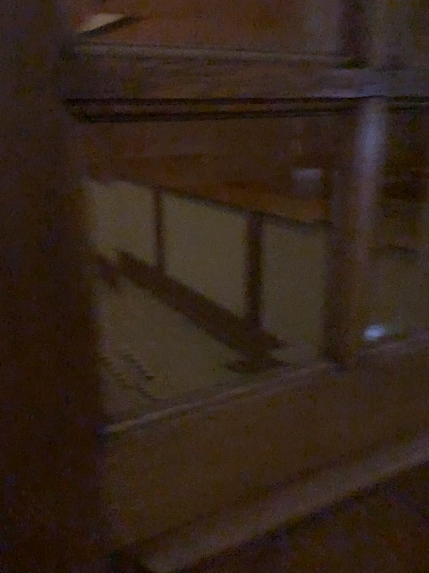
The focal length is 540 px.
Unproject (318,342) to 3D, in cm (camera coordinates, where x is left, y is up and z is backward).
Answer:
(-15, -8, -77)

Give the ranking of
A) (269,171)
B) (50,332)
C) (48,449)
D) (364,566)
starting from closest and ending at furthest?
(50,332) < (48,449) < (364,566) < (269,171)

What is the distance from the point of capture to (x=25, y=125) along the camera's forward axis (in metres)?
0.44

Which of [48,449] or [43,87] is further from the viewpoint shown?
[48,449]

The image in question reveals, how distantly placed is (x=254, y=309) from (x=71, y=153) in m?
2.51

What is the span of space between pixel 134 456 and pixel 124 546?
4.7 inches

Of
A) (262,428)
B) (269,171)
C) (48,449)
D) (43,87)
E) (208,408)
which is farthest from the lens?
(269,171)

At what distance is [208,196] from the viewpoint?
304cm

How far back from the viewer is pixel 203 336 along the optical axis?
3423 millimetres

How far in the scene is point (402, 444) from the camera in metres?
0.78

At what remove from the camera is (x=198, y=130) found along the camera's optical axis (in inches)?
120

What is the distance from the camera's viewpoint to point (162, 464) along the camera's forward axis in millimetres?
632

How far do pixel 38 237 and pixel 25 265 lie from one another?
27mm

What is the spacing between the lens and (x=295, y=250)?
2531 millimetres

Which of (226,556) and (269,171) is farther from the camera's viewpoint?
(269,171)

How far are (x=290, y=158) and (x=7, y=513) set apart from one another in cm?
208

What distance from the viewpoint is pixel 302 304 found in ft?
8.36

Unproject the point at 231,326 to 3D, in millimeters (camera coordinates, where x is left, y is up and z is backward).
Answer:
(-99, -233, -3119)

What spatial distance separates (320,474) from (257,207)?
80.6 inches

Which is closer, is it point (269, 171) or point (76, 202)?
point (76, 202)

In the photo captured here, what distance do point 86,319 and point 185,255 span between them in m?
2.97

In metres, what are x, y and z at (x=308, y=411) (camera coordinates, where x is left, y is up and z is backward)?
(-0.13, -0.18, -0.77)

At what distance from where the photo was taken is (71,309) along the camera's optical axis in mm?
477
